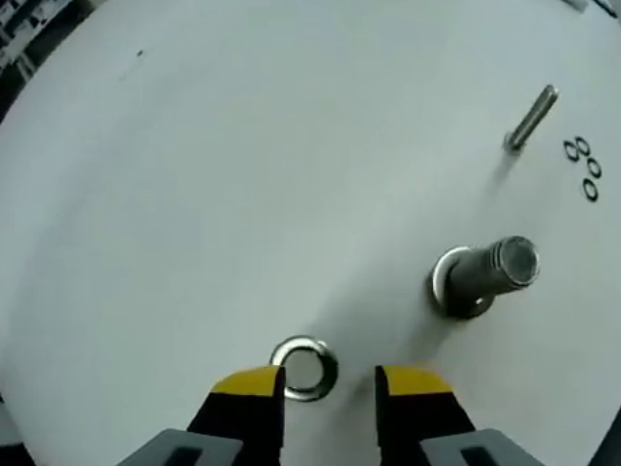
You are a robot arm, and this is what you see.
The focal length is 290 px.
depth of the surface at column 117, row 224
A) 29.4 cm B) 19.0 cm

B) 19.0 cm

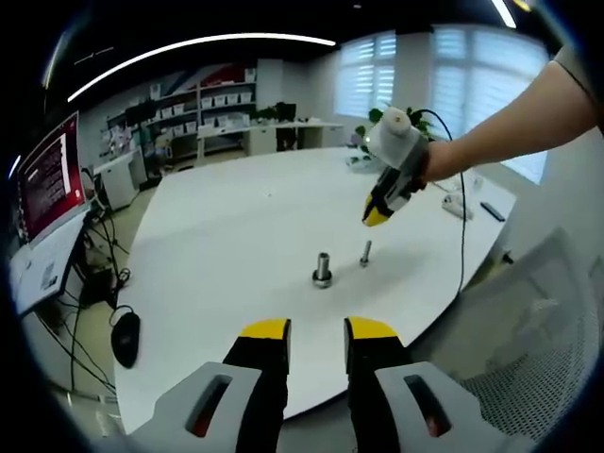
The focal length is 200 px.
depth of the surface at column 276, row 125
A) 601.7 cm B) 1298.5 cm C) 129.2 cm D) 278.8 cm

D) 278.8 cm

